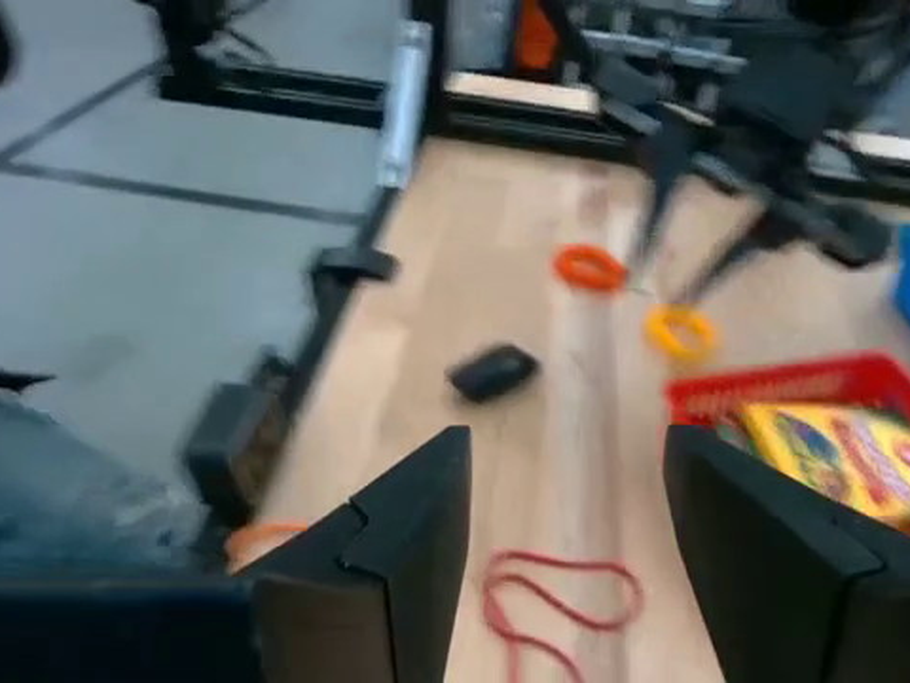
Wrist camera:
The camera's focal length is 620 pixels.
[INFO] fingertip plane to the red basket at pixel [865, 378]: 23.3 cm
[INFO] L/R of the red basket w.r.t. gripper: right
